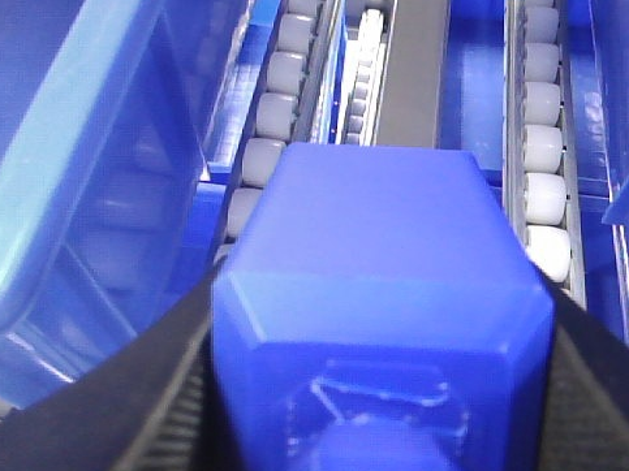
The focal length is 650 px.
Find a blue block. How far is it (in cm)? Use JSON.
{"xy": [382, 302], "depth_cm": 8.1}
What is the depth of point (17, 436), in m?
0.06
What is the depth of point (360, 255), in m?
0.09
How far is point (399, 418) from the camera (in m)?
0.08
